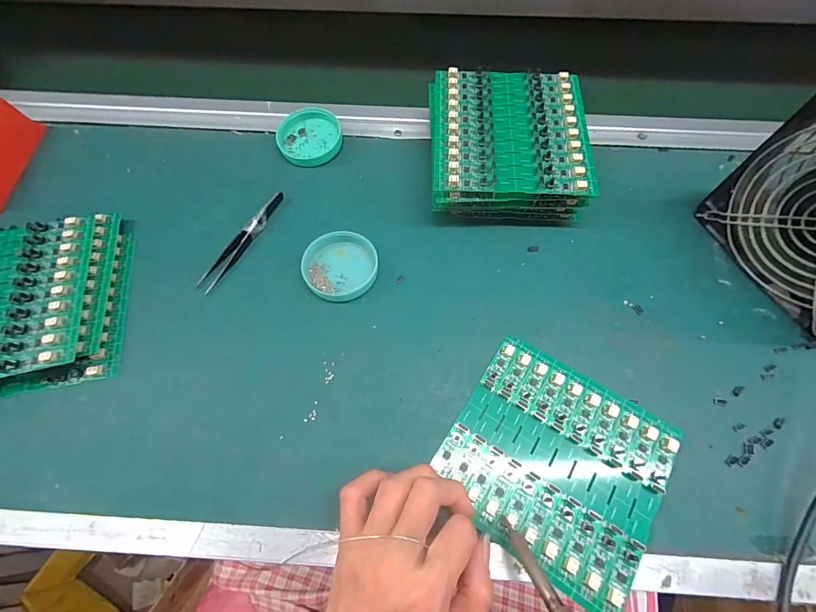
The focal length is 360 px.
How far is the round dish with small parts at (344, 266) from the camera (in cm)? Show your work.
Edges: (300, 266), (378, 266)
True span across the line of sight ≈ 6.9 cm
Span in the image = 378 − 300 = 78 px
Distance from the camera = focal length × true span ÷ span in the image = 360 × 6.9 ÷ 78 = 31.8 cm
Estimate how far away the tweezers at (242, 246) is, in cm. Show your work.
Edges: (284, 195), (204, 291)
True span across the line of sight ≈ 11.6 cm
Span in the image = √((284 − 204)² + (291 − 195)²) = 125 px
Distance from the camera = focal length × true span ÷ span in the image = 360 × 11.6 ÷ 125 = 33.4 cm
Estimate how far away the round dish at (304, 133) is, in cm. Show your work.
Edges: (275, 137), (342, 137)
True span across the line of sight ≈ 7.1 cm
Span in the image = 342 − 275 = 67 px
Distance from the camera = focal length × true span ÷ span in the image = 360 × 7.1 ÷ 67 = 38.1 cm
